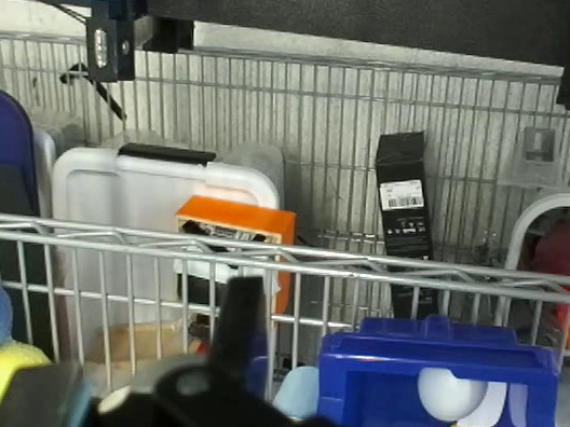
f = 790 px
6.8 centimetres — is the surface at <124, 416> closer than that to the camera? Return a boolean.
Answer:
false
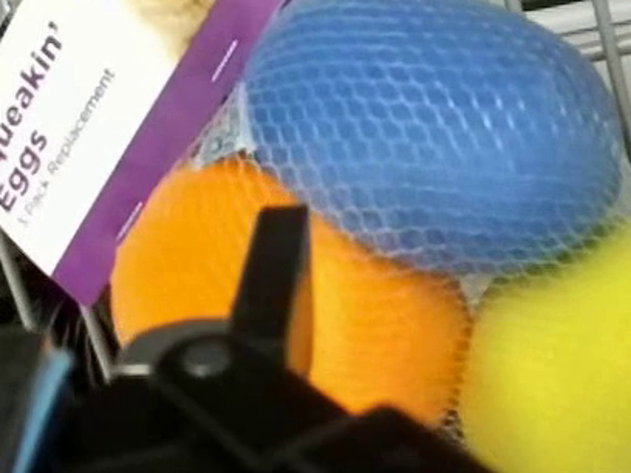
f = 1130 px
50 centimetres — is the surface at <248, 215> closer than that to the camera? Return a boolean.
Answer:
true
